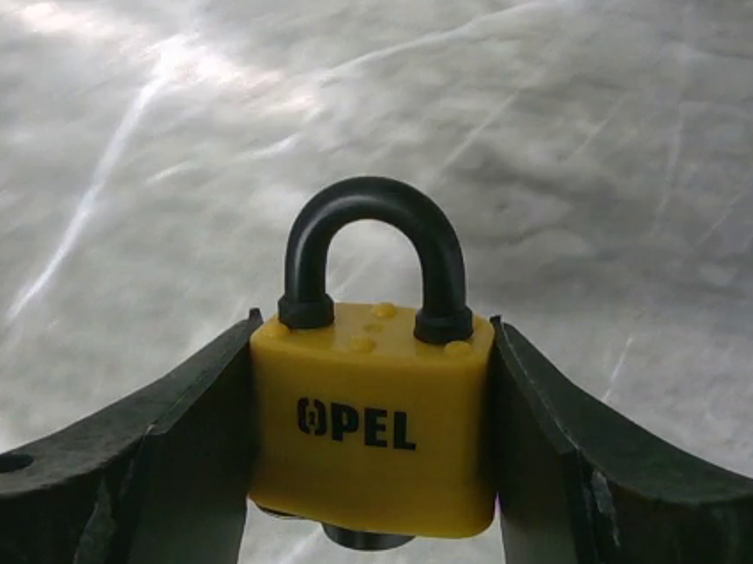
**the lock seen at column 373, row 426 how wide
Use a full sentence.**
The true width of the lock seen at column 373, row 426 is 41 mm.

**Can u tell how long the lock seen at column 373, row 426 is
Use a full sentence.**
Lengthwise, the lock seen at column 373, row 426 comes in at around 67 mm.

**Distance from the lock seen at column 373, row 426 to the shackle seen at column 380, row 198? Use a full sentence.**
From the shackle seen at column 380, row 198 to the lock seen at column 373, row 426 it is 39 mm.

